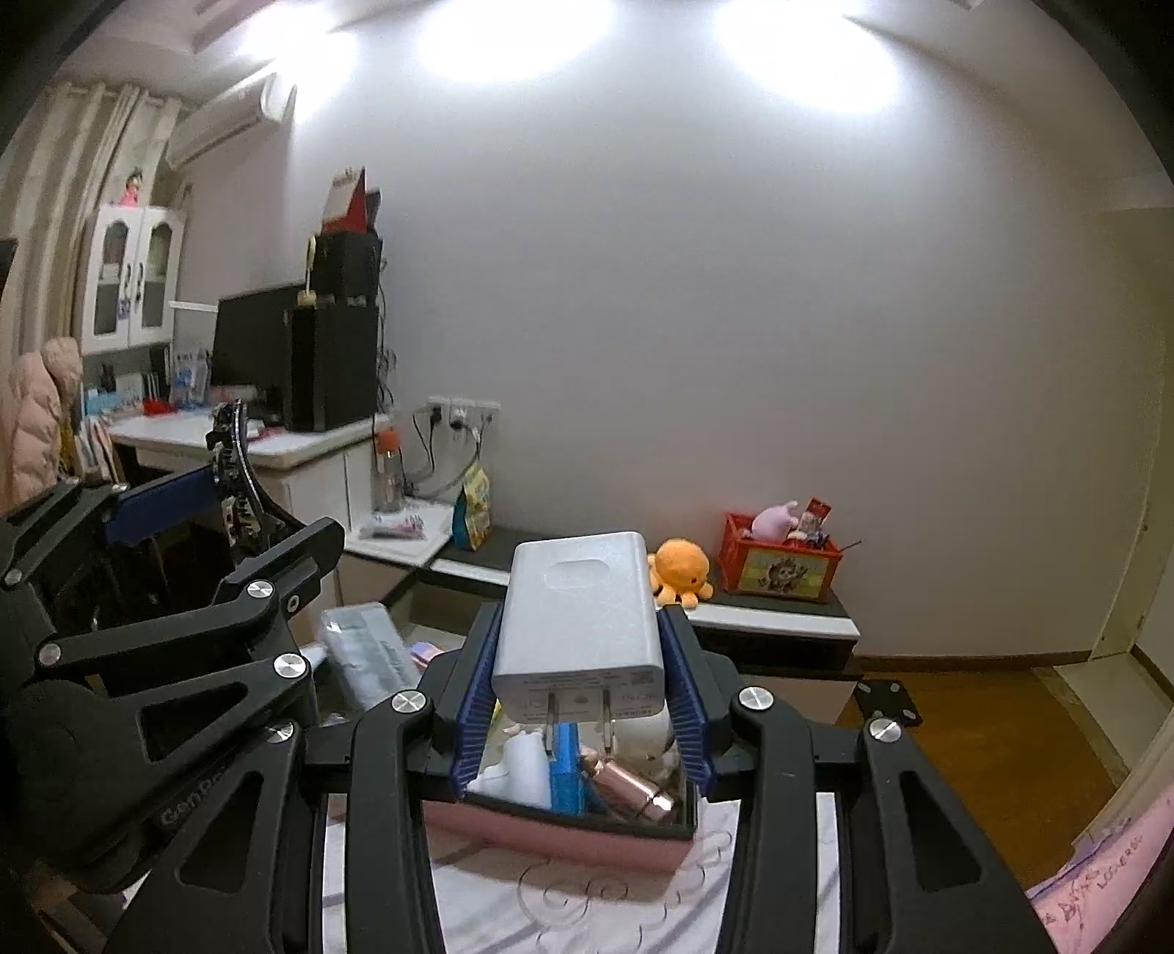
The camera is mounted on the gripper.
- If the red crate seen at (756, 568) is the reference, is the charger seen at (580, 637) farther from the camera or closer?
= closer
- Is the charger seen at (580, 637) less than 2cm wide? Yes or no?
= no
